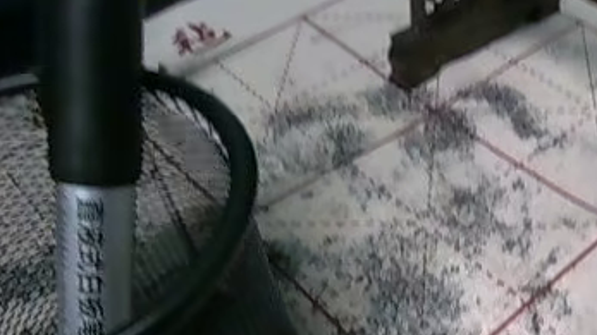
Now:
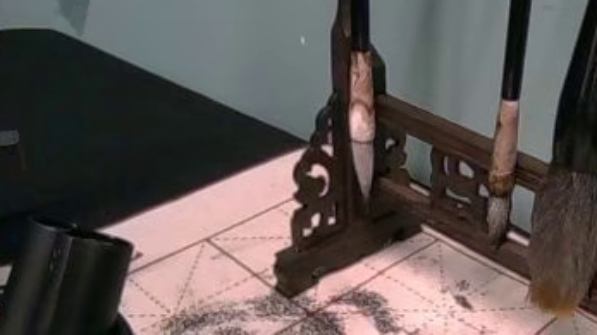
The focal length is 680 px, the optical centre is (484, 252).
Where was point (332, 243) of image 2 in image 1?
[457, 22]
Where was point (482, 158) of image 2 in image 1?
out of view
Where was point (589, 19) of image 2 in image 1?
out of view
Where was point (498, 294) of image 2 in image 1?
out of view
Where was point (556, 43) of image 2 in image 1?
out of view
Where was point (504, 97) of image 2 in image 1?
out of view
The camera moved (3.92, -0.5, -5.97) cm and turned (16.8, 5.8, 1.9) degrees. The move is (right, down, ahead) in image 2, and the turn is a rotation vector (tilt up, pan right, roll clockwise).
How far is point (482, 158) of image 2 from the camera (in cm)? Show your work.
In image 1: out of view, so can't triangulate
Depth by eye ≈ 29.9 cm
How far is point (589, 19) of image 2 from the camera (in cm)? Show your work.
In image 1: out of view, so can't triangulate
Depth by eye ≈ 21.9 cm
